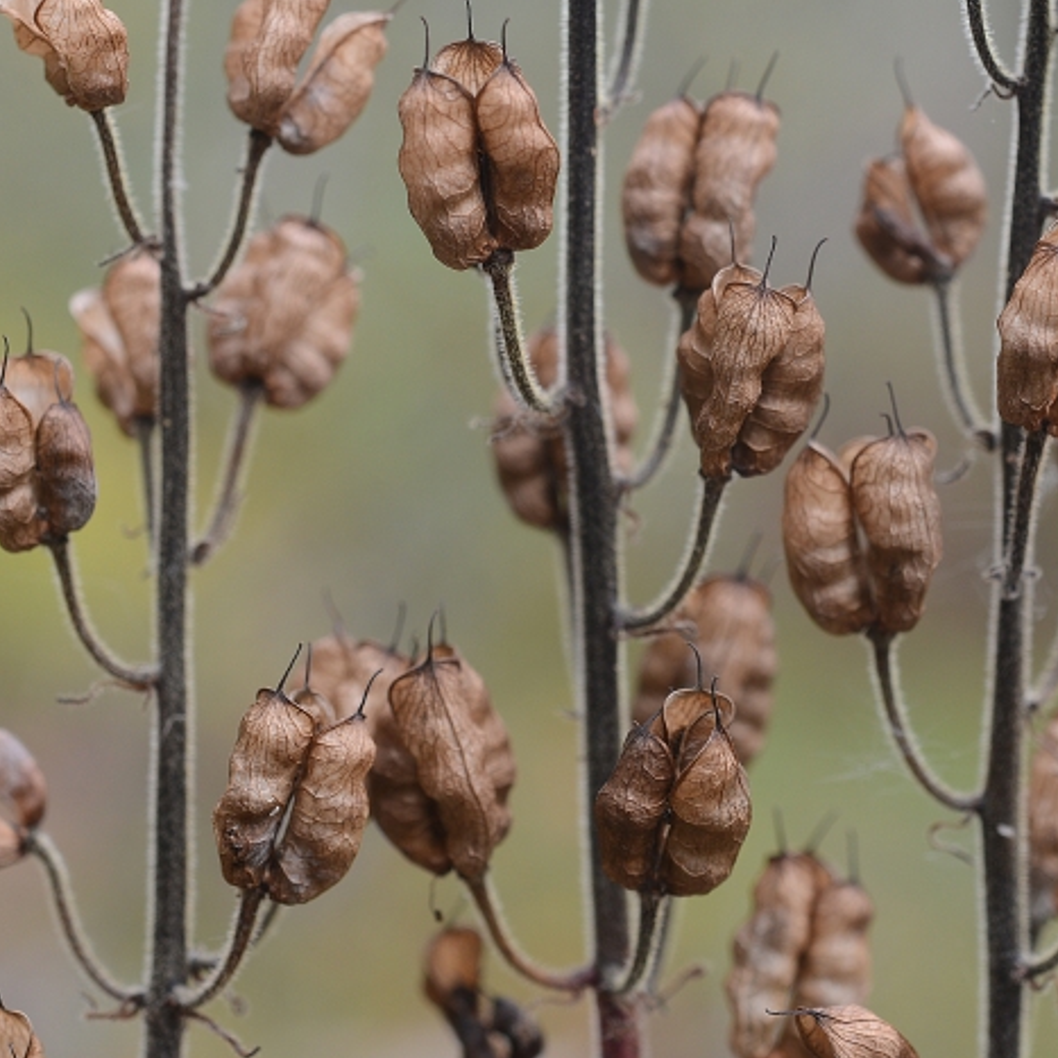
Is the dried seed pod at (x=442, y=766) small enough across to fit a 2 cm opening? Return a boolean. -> True
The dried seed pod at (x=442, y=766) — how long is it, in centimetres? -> 1.4 cm, roughly.
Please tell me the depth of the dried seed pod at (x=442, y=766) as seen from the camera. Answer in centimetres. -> Roughly 18.2 cm from the viewpoint.
